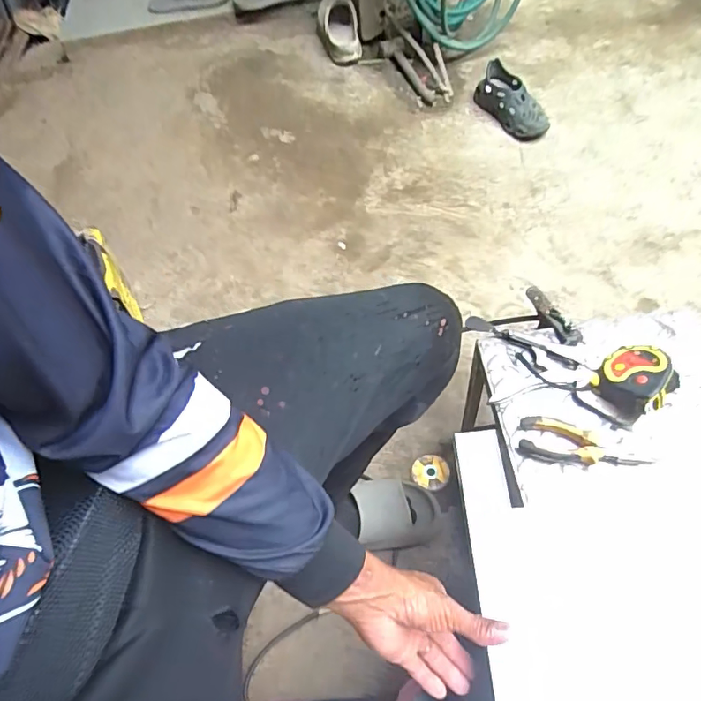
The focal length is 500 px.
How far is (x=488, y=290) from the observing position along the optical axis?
115.6 centimetres

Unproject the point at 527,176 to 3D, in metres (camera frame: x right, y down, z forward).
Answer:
(0.469, -0.453, 1.357)

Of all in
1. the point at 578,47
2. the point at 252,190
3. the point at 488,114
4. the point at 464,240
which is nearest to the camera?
the point at 464,240

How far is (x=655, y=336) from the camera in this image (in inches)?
26.51

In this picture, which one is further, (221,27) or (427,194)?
(221,27)

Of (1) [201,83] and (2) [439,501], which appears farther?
(1) [201,83]

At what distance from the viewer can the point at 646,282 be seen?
1111 mm

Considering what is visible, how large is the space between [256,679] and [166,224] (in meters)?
1.097

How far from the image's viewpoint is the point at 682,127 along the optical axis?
1385 millimetres

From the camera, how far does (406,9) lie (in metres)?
1.611

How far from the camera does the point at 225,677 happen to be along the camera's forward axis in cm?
35.1

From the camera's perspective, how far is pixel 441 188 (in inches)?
52.34

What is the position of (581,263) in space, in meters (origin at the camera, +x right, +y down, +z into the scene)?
(0.536, -0.195, 1.165)

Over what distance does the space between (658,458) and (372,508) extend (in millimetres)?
449

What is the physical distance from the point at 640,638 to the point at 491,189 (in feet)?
3.734

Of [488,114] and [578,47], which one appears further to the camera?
[578,47]

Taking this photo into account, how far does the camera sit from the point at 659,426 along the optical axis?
0.592 m

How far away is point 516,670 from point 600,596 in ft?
0.401

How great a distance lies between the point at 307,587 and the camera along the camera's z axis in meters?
0.386

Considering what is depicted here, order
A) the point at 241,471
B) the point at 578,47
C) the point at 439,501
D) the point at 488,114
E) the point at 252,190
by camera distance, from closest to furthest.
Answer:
the point at 241,471 < the point at 439,501 < the point at 252,190 < the point at 488,114 < the point at 578,47

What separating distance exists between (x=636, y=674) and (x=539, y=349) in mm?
385

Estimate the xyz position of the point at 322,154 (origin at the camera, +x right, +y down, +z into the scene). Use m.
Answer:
(-0.081, -0.562, 1.525)

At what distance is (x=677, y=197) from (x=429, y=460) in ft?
3.077
